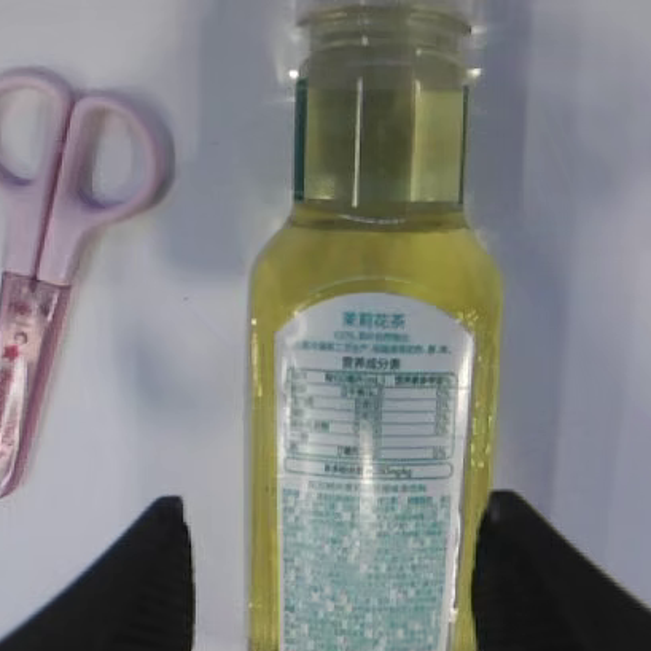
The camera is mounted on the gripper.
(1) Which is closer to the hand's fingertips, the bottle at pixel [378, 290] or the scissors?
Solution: bottle
